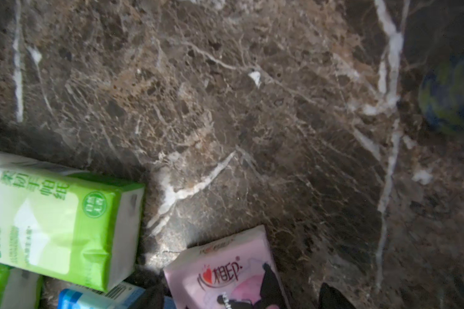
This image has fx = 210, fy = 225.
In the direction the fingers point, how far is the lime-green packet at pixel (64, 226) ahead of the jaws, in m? About 0.020 m
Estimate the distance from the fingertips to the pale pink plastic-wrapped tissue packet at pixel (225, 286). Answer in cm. About 0.7 cm
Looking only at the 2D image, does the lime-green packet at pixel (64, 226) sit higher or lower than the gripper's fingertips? Higher
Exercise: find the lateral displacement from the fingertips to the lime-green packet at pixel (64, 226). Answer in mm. Left: 88 mm
